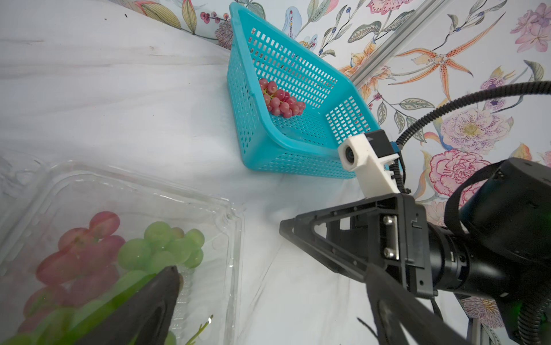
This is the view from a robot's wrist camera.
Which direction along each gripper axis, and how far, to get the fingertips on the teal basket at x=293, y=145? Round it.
right: 2 centimeters, up: 2 centimeters and forward: 12 centimeters

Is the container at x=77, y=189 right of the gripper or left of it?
left

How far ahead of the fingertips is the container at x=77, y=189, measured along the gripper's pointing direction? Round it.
8 centimeters

